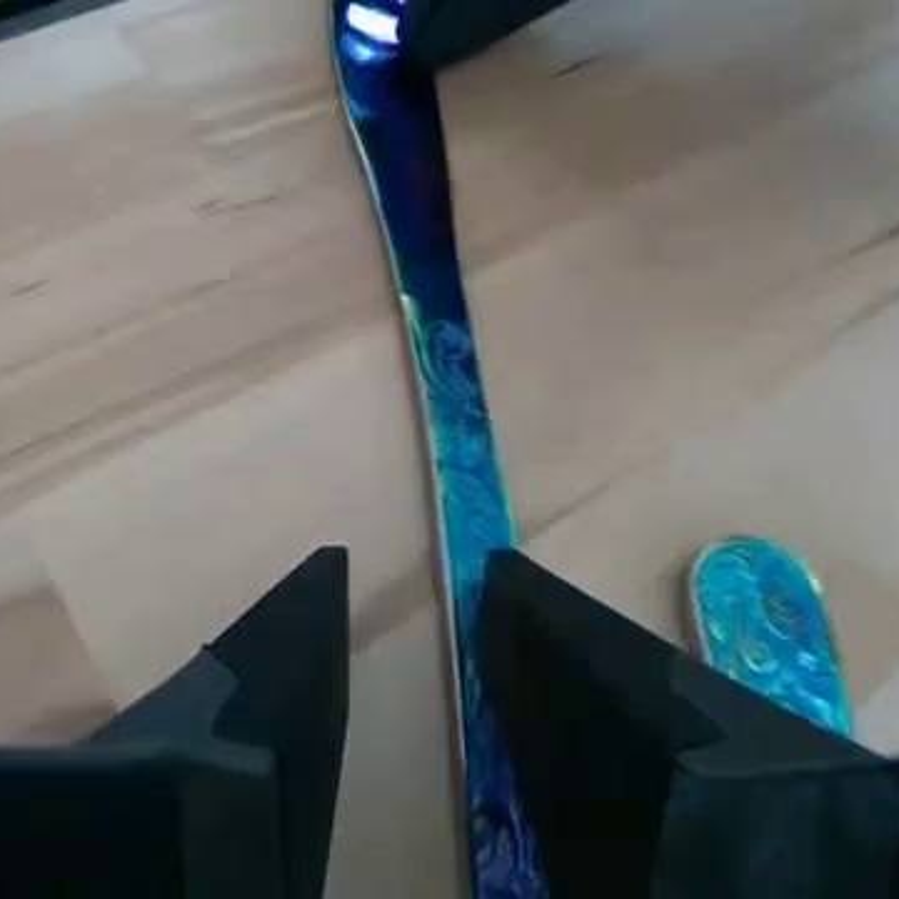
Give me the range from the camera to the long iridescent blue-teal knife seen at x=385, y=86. 163 millimetres
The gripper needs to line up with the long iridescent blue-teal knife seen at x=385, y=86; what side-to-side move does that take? Left 3 millimetres
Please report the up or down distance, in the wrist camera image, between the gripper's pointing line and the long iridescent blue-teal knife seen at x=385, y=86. Up 66 millimetres
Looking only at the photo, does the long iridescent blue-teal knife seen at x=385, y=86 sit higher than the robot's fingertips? Yes
